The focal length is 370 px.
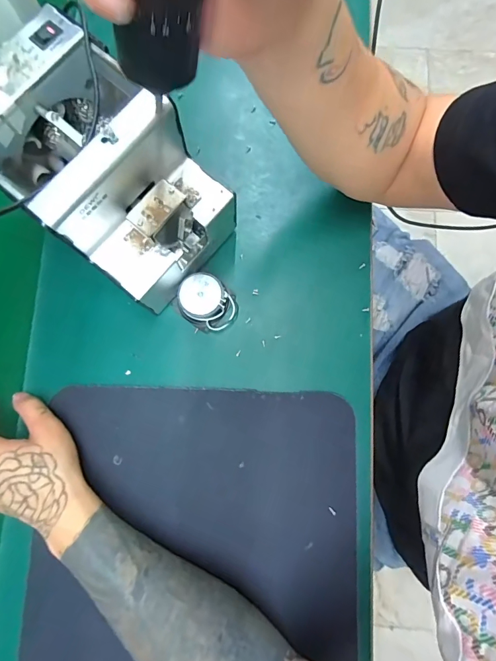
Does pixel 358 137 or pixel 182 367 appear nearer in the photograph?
pixel 358 137

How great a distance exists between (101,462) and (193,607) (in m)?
0.147

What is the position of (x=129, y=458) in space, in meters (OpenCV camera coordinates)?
(-0.114, 0.123, 0.365)

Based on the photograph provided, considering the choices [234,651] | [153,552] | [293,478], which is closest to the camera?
[234,651]

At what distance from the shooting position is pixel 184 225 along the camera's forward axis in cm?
30.9

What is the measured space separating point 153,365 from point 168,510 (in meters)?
0.136

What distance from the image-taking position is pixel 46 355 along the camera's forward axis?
1.248 ft

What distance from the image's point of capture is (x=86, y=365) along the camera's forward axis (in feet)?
1.250

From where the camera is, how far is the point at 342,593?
1.127 ft

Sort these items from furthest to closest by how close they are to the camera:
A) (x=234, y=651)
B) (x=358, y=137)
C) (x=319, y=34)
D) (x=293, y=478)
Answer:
(x=293, y=478) > (x=234, y=651) > (x=358, y=137) > (x=319, y=34)

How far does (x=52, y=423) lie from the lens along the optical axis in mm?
344

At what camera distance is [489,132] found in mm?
239

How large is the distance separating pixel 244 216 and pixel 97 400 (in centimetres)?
24.2

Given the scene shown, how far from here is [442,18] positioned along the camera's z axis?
129.5 centimetres

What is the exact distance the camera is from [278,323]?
386mm

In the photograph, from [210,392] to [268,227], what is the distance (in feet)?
0.601

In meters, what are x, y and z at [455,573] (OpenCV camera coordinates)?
(0.123, 0.144, 0.229)

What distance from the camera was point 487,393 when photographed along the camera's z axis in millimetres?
281

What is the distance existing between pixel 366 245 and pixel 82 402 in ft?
1.091

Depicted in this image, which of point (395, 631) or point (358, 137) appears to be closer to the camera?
point (358, 137)

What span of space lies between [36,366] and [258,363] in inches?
8.81

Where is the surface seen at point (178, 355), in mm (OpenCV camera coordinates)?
(-70, 25, 379)

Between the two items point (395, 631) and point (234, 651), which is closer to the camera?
point (234, 651)
